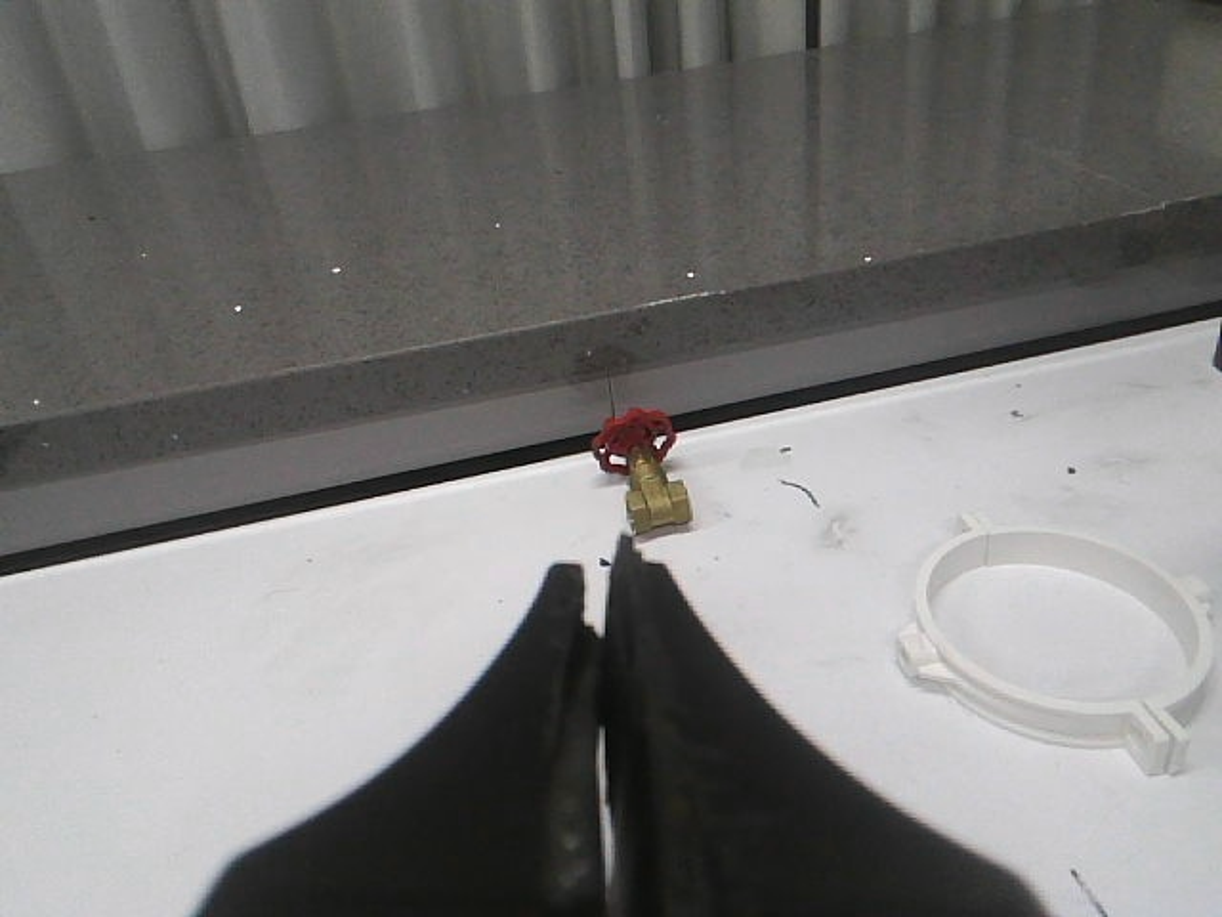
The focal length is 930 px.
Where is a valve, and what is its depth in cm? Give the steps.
Position in the image: (634, 440)
Opposite edges: (626, 410), (653, 528)
Size in pixels = √((653 - 626)² + (528 - 410)²) = 121 px
True size ≈ 7.2 cm
Depth = focal length · true size / size in pixels = 930 · 7.2 / 121 = 55.3 cm
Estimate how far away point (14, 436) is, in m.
0.53
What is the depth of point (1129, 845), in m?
0.34
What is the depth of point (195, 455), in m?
0.56
